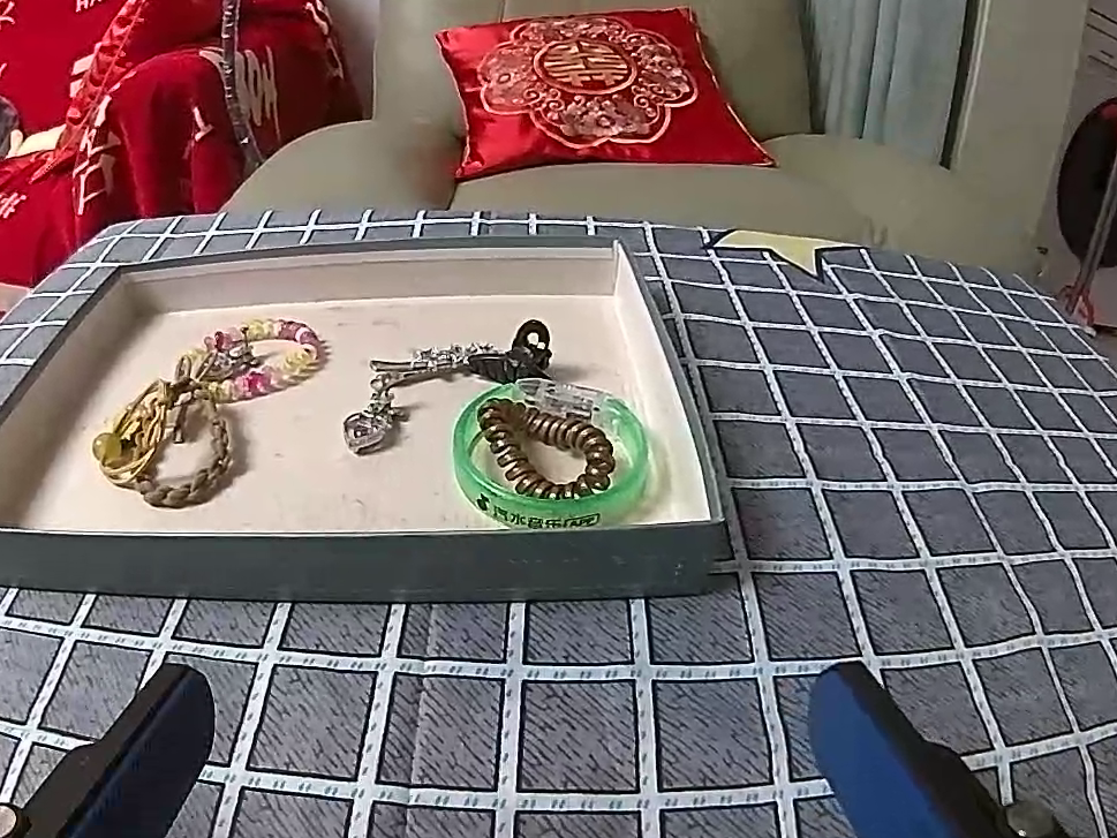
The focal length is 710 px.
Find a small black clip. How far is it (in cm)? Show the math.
Location: (530, 350)
Endpoints: (487, 378), (550, 339)
Size in the image = √((550 − 487)² + (378 − 339)²) = 74 px
Physical size ≈ 3.2 cm
Depth = focal length × physical size / size in the image = 710 × 3.2 / 74 = 30.7 cm
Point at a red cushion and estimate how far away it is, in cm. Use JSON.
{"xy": [620, 84], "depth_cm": 85.8}
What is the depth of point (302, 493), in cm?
26.3
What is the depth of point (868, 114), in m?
1.024
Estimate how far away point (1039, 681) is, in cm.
19.3
